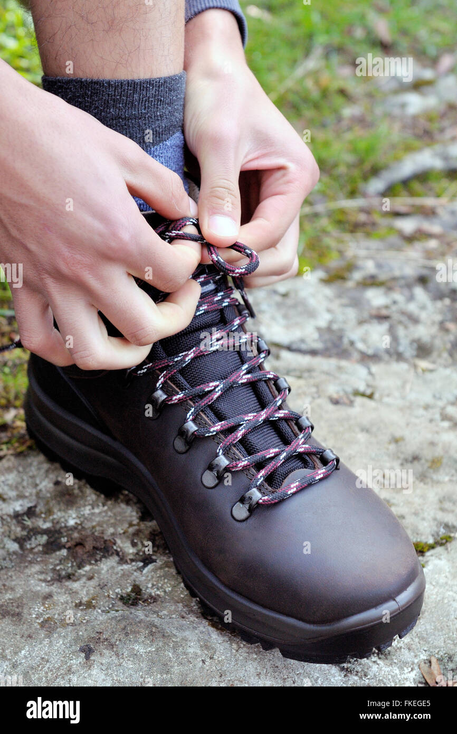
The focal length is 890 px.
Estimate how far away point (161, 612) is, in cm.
48.8
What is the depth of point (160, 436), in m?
0.51
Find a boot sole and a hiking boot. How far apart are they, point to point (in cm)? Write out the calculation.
Boot sole: at (194, 575), depth: about 48.6 cm
Hiking boot: at (238, 481), depth: about 48.1 cm
Difference in the image plane: about 5.6 cm
Depth difference = 48.6 - 48.1 = 0.5 cm
Straight-line distance = sqrt(difference in the image plane^2 + depth difference^2) = sqrt(5.6^2 + 0.5^2) = 5.6 cm
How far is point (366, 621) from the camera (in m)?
0.44
